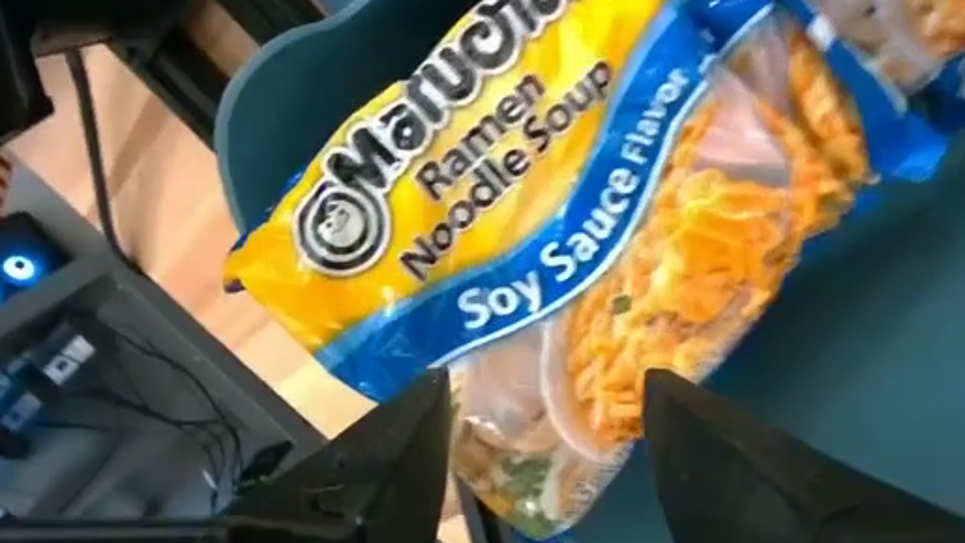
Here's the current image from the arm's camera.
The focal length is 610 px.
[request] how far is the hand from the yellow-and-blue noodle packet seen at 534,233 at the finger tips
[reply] The separation between the fingertips and the yellow-and-blue noodle packet seen at 534,233 measures 4.8cm.
